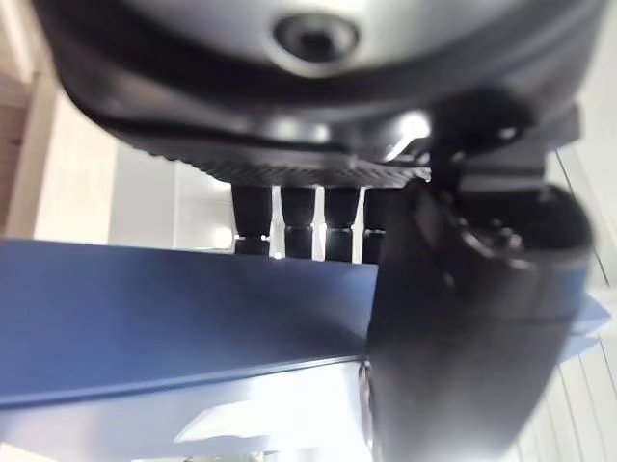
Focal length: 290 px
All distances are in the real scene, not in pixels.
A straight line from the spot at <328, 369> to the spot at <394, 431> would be 0.9 inches long.
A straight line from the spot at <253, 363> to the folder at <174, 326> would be 0.9 inches long.
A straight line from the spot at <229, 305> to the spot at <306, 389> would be 1.3 inches long.
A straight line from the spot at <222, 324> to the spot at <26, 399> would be 1.5 inches long.
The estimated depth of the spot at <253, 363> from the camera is 2.8 inches.
